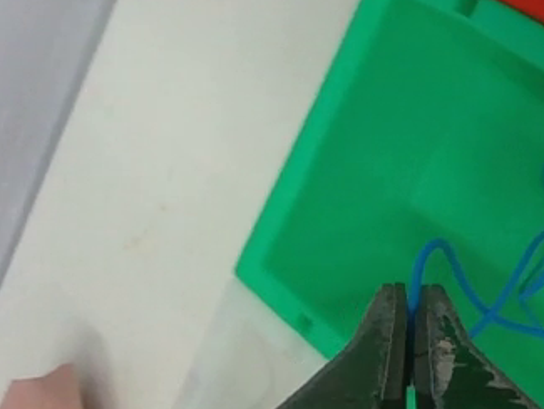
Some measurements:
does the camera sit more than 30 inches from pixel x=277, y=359 Nope
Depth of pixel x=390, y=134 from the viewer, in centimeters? 25.6
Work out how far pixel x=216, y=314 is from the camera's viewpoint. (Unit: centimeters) 37.5
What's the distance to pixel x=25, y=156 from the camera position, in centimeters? 47.9
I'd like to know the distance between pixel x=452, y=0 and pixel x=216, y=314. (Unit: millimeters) 222
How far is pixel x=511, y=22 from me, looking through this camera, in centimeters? 18.8
